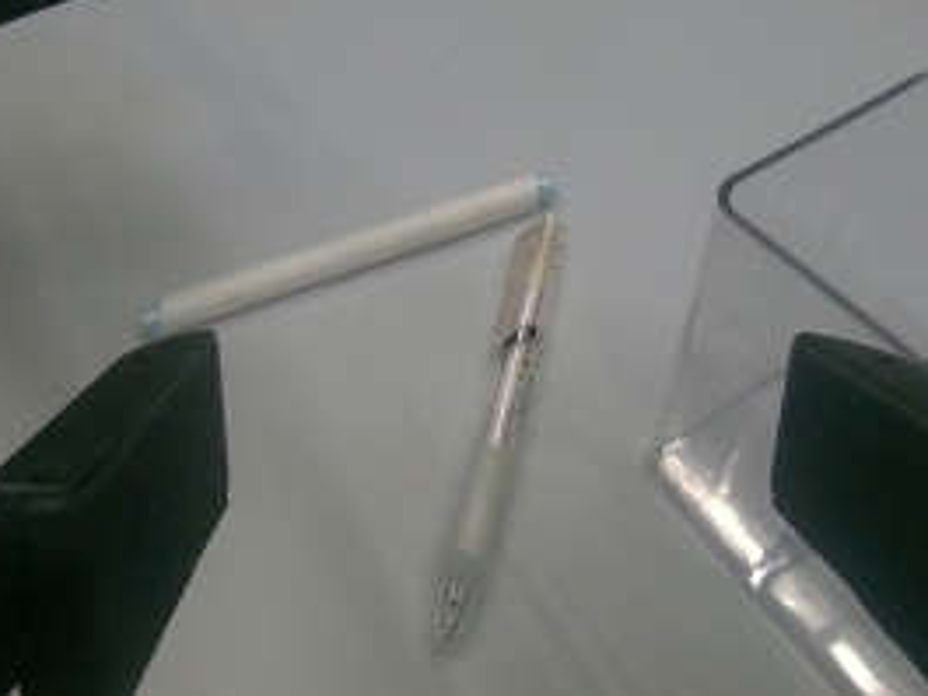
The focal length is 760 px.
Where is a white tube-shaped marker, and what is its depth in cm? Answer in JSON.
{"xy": [229, 295], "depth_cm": 25.3}
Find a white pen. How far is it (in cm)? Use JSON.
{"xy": [537, 246], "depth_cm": 26.1}
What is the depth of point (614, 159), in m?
0.287
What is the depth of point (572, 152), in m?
0.291
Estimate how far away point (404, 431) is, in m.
0.226
